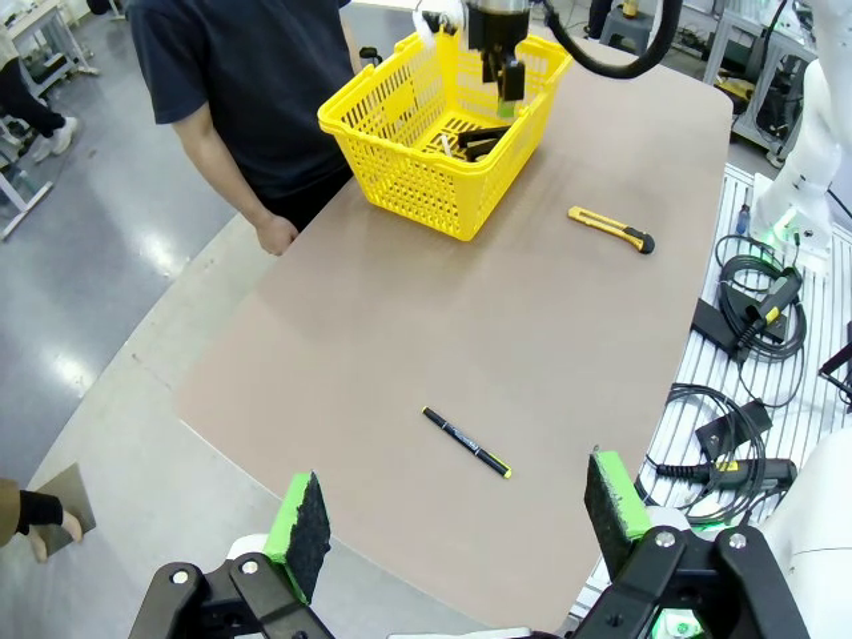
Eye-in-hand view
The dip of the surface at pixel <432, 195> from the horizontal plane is 82°.
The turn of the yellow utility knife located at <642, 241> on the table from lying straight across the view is 34°.
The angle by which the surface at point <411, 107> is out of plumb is 7°.
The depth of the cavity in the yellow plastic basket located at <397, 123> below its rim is 0.181 meters.
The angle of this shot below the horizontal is 60°.
